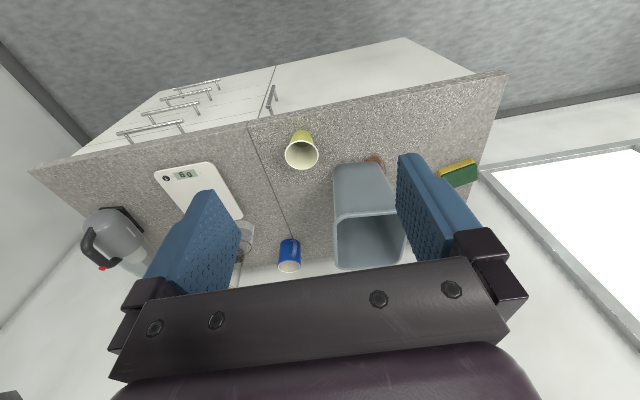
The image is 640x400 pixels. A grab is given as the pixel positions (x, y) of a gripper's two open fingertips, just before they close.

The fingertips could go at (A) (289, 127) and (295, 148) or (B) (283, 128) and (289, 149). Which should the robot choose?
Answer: A

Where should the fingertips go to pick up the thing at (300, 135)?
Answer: [[299, 126], [303, 146]]

